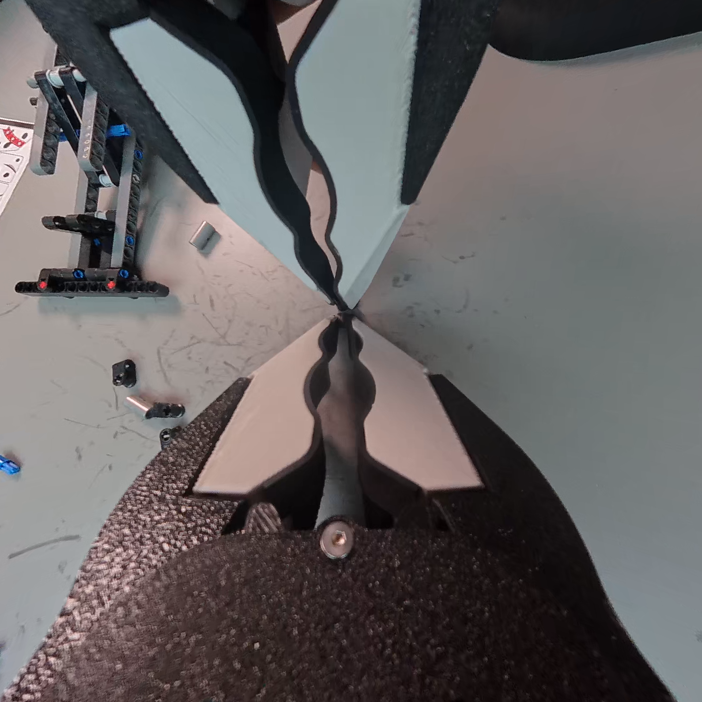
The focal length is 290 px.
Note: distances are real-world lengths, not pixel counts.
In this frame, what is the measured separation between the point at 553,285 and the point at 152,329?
0.219m

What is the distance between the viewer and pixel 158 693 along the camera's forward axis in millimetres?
37

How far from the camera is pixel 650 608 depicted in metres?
0.111

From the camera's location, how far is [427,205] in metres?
0.162

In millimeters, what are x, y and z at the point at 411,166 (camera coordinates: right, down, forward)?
(15, -46, 73)

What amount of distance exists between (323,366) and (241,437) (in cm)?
3.7

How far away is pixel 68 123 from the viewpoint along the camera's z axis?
0.557 feet

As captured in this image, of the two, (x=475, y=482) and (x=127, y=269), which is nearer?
(x=475, y=482)

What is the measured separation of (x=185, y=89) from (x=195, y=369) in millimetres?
130

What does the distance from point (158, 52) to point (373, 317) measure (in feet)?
0.377

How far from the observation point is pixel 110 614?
4.5cm

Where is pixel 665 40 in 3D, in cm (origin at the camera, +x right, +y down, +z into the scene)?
(16.8, -16.6, 15.7)

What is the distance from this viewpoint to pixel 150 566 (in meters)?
0.052

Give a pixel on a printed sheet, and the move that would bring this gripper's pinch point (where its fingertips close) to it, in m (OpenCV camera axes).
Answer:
(9,151), offset (-0.267, -0.141, 0.078)

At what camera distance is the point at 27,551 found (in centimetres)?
15.9

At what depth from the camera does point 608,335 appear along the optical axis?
0.133 metres

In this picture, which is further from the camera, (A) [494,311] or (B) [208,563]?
(A) [494,311]

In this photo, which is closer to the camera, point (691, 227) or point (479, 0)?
point (479, 0)

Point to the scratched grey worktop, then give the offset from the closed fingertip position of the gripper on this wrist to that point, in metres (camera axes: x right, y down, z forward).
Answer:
(569, 265), offset (0.106, -0.027, -0.010)
